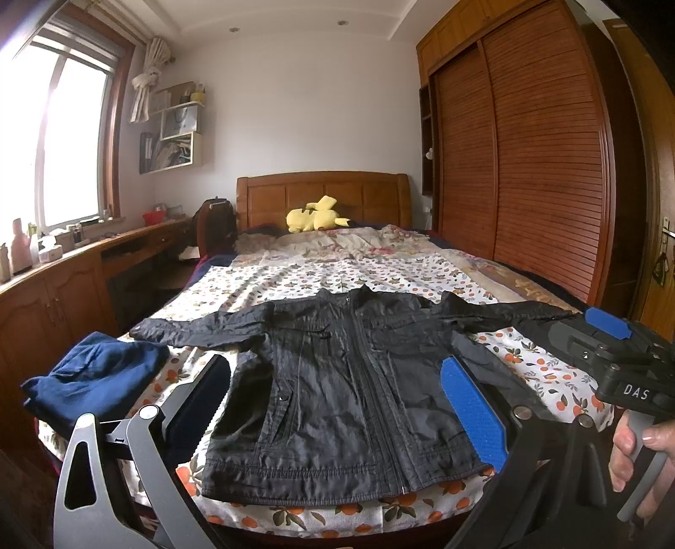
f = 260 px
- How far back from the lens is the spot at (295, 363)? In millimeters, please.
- Maybe 524 mm.
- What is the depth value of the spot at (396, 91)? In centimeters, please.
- 193.4 cm from the camera.
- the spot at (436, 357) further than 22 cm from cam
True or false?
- True
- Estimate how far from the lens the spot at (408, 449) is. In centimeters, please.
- Somewhere near 29.3 cm.
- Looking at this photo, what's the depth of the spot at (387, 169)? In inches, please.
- Approximately 86.0 in.
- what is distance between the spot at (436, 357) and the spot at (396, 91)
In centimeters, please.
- My estimate is 247.2 cm.
